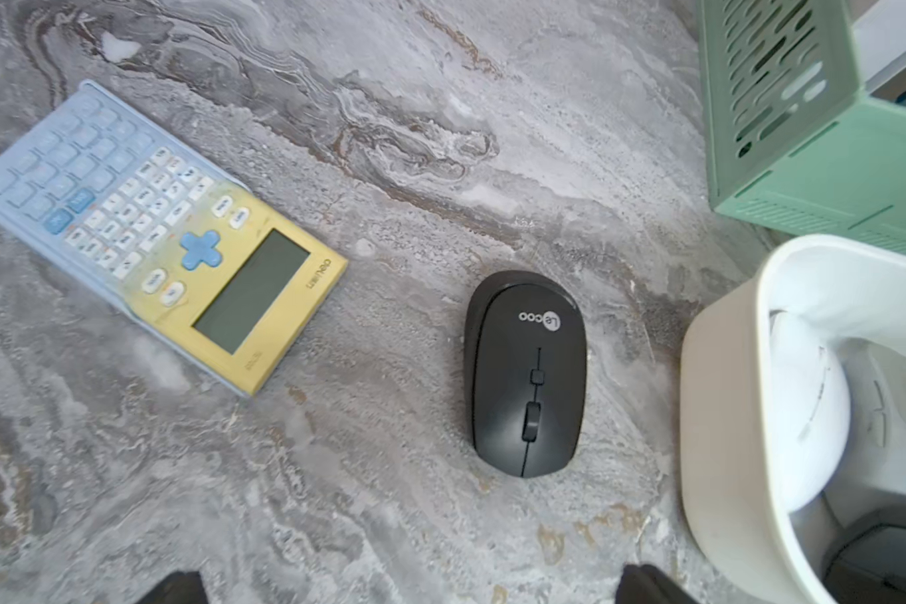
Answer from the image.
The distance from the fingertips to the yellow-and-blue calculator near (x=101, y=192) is 0.22m.
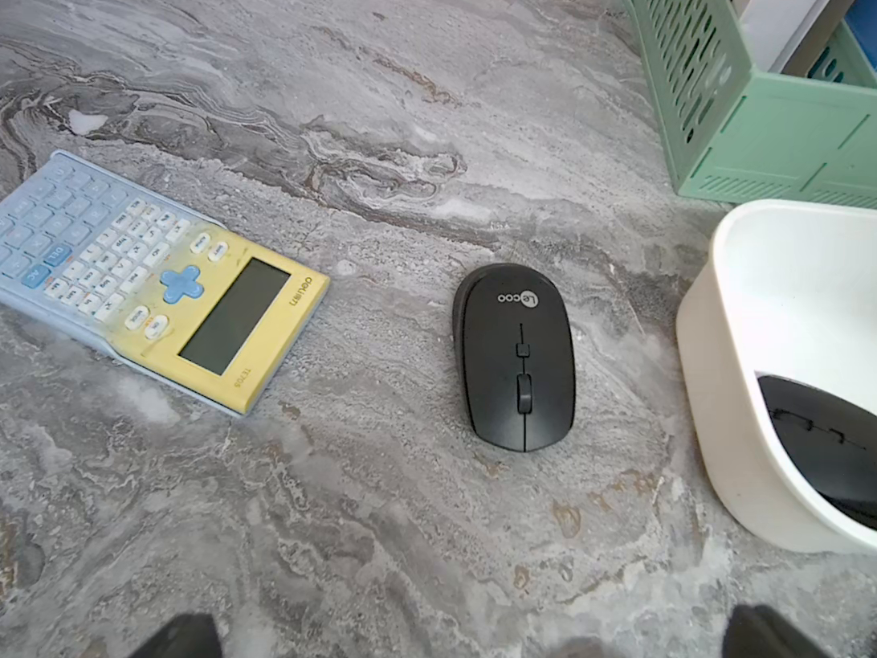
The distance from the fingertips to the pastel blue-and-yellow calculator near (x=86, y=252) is 0.26m.
